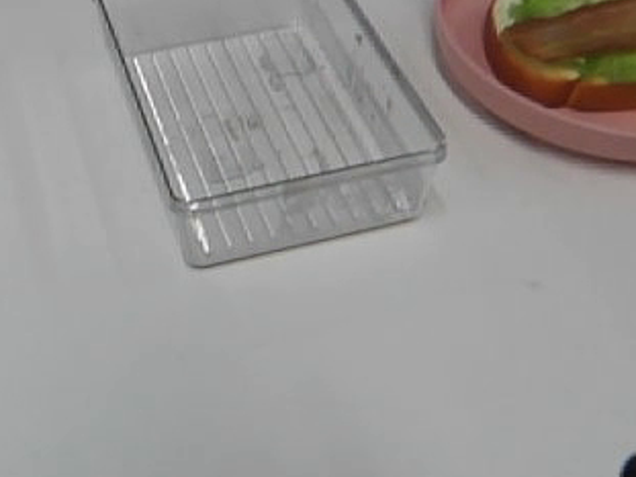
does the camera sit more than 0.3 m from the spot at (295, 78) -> Yes
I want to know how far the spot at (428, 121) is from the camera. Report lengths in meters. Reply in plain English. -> It's roughly 0.480 m from the lens.
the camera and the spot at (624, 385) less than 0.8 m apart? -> Yes
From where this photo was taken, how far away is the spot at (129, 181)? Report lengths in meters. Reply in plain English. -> 0.514 m from the camera.
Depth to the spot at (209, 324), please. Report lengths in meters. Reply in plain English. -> Close to 0.453 m.
